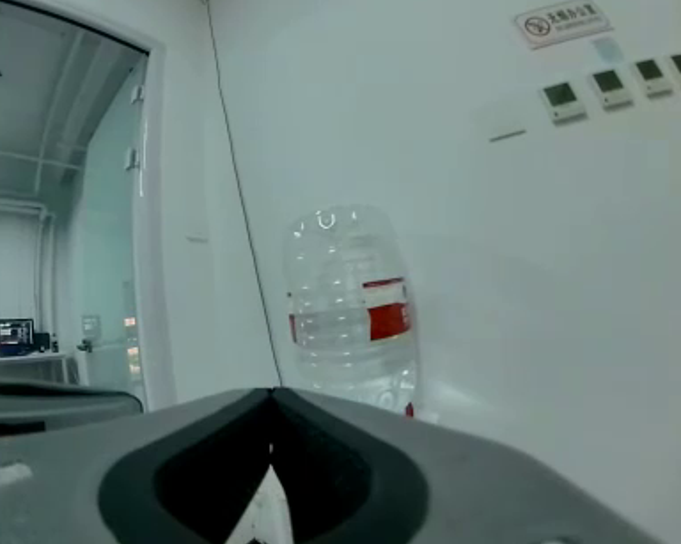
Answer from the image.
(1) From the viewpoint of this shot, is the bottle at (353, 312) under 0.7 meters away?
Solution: Yep
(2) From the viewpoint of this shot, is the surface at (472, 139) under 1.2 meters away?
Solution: Yep
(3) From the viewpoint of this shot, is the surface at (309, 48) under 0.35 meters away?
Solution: Nope
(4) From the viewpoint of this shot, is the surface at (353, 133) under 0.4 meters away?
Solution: Nope
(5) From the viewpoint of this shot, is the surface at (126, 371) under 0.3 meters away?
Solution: Nope
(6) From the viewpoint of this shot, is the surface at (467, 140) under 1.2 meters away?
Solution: Yep
